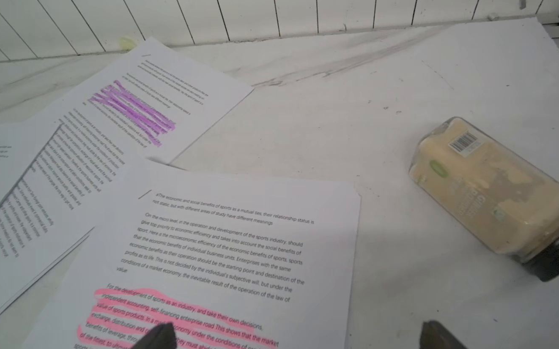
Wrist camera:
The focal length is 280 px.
range offset pixel (x=386, y=67) behind pixel (x=109, y=322) (cm) = 11.6
farther object (pixel (x=511, y=78) | the jar seen at (x=502, y=192)) = pixel (x=511, y=78)
nearer of pixel (x=4, y=81) and pixel (x=65, y=175) = pixel (x=65, y=175)
pixel (x=557, y=152) distance from lens (cm) = 22.4
real distance the jar seen at (x=502, y=192) to pixel (x=65, y=175) (cm) = 37.9
line length pixel (x=511, y=78) to pixel (x=386, y=67) (cm) = 12.4
pixel (x=555, y=120) distance from pixel (x=109, y=322) (cm) = 39.7
pixel (x=557, y=152) ↔ pixel (x=4, y=81) distance (cm) = 68.0
